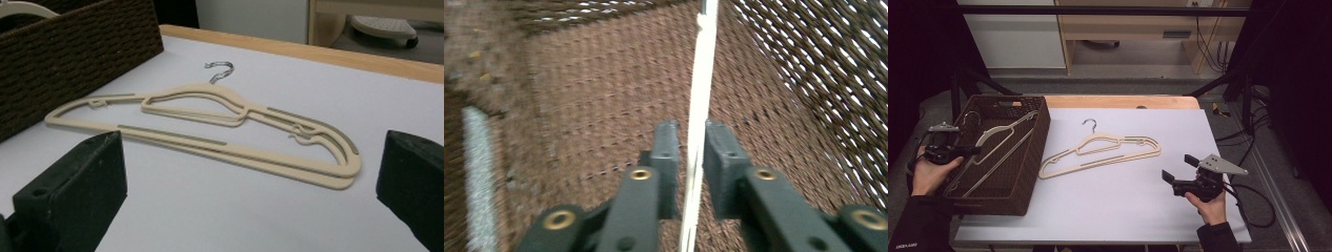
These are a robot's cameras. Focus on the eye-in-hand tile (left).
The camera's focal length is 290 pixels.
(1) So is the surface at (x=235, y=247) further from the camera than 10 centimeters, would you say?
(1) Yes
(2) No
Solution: 1
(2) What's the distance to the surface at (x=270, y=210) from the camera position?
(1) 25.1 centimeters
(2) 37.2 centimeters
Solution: 1
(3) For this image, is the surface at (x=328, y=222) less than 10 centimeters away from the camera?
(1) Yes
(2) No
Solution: 2
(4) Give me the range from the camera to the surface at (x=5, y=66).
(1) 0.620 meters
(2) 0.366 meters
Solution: 2
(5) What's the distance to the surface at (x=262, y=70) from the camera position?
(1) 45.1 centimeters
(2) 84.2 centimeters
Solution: 1
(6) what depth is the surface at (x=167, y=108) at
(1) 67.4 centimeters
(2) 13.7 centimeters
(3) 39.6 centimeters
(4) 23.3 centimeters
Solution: 3
